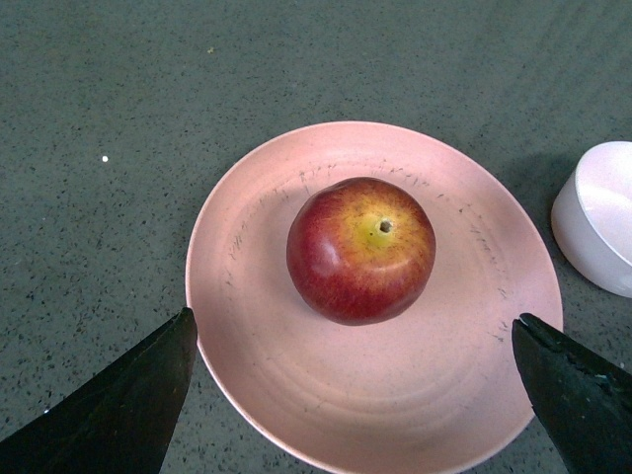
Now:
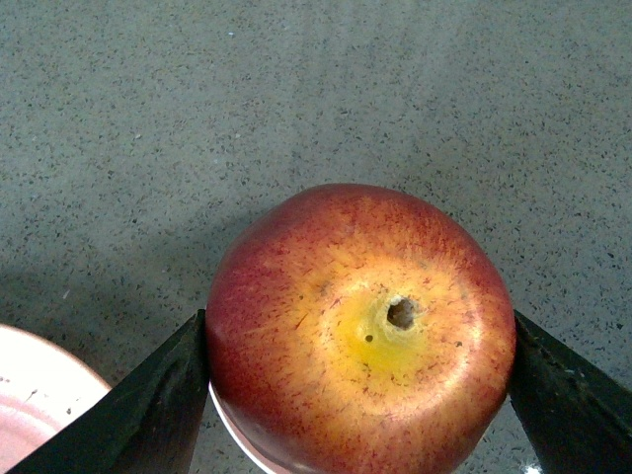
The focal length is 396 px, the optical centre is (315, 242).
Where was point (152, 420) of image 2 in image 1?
on the gripper
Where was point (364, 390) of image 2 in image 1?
moved
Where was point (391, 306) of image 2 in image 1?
moved
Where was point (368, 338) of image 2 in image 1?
moved
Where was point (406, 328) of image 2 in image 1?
moved
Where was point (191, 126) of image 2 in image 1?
[518, 105]
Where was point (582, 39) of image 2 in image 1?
out of view
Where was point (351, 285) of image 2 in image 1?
moved
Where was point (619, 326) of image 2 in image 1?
out of view
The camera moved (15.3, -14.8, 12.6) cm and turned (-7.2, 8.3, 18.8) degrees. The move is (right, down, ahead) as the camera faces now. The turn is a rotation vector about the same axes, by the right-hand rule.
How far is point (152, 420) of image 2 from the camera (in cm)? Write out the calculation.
In image 1: it moves with the camera, so can't triangulate
Depth ≈ 6.7 cm
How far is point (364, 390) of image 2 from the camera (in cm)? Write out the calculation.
In image 1: it moved, so can't triangulate
Depth ≈ 7.3 cm
